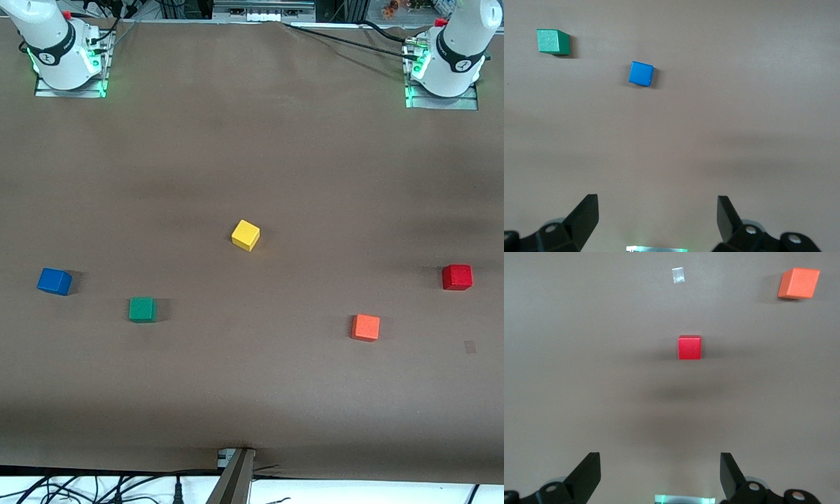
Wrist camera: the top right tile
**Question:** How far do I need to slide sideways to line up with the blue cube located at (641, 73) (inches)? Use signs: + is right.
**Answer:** -2.4

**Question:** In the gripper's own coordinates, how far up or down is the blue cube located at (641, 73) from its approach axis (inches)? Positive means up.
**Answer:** +5.8

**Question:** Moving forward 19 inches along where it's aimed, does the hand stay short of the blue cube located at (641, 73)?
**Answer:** no

